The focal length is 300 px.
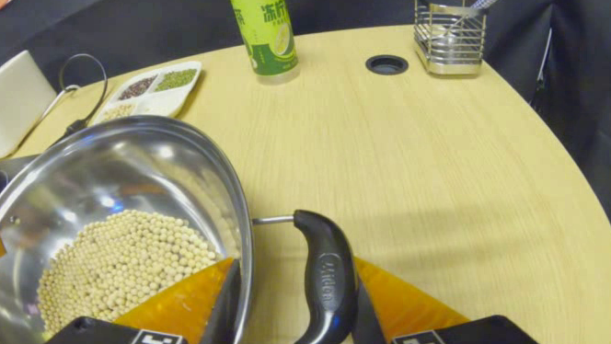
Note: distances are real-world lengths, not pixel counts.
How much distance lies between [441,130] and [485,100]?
0.269 ft

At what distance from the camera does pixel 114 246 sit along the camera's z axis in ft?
0.652

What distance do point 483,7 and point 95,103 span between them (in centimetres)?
62.3

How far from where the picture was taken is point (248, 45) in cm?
32.3

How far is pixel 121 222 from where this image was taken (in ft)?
0.709

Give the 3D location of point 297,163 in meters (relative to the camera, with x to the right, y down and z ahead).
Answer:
(-0.007, -0.008, 0.254)

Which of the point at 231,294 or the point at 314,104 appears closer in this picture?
the point at 231,294

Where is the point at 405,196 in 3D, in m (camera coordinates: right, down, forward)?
(0.073, 0.021, 0.209)

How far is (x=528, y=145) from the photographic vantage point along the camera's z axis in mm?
213

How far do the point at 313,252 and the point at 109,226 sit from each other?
7.73 inches

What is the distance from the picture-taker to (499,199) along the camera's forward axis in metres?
0.187

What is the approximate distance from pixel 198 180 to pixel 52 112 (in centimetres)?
56.8

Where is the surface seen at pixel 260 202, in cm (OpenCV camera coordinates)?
(-3.5, 2.8, 23.1)

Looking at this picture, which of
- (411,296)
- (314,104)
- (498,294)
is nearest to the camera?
(411,296)

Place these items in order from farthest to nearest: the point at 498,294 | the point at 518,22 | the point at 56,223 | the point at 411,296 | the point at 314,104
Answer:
the point at 518,22 → the point at 314,104 → the point at 56,223 → the point at 498,294 → the point at 411,296

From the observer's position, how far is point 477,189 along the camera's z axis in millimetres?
199

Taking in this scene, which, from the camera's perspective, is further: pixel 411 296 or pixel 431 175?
pixel 431 175

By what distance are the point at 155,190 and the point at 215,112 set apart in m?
0.155

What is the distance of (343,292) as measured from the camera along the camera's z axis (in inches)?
4.17

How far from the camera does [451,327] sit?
0.074m

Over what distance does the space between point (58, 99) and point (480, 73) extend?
31.83 inches

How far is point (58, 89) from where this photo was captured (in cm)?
61.3

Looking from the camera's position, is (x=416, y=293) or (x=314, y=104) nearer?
(x=416, y=293)
